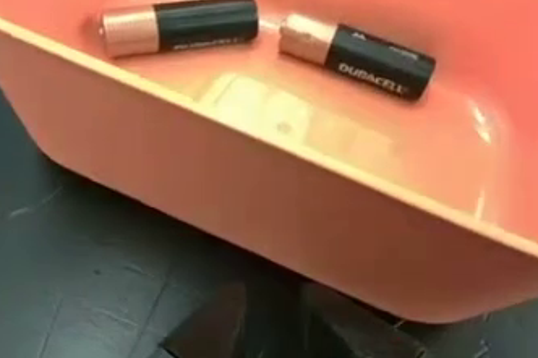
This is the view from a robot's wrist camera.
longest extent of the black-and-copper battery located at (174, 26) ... 5.1 cm
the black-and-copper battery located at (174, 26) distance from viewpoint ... 16.5 cm
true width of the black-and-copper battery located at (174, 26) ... 1.5 cm
